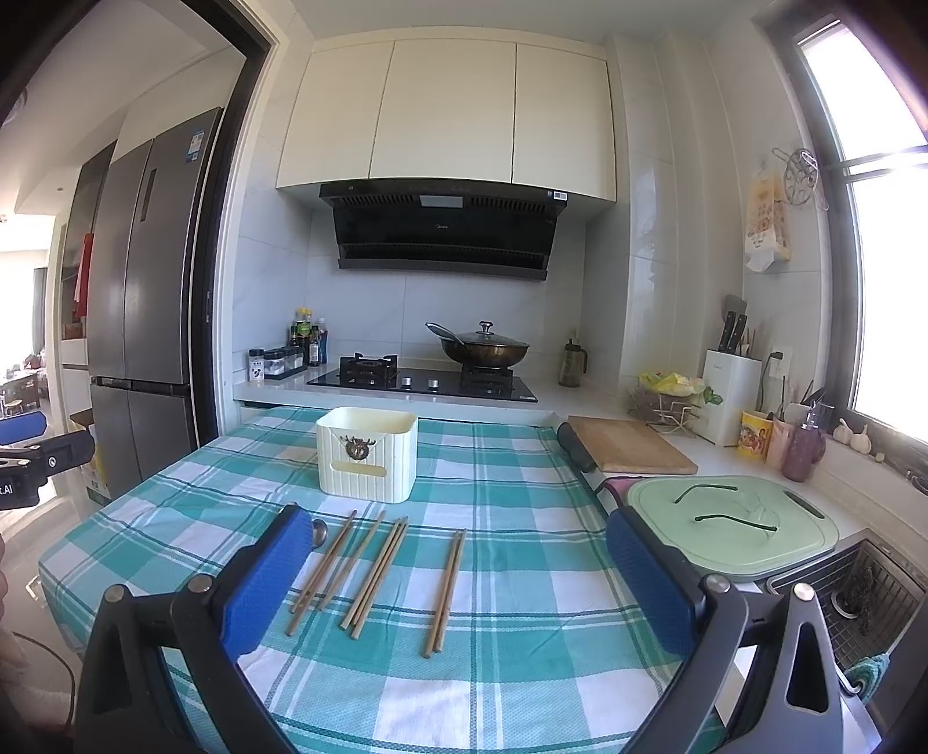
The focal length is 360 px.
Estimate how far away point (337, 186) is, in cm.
105.2
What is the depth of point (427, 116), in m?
0.976
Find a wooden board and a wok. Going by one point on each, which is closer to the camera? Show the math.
Wooden board: pixel (623, 446), depth ≈ 67.9 cm
Wok: pixel (488, 349), depth ≈ 115.1 cm
Compare the depths: 67.9 < 115.1
Closer to the camera: wooden board
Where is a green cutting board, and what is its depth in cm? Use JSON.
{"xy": [717, 546], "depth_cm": 33.6}
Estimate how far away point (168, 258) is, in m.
0.860
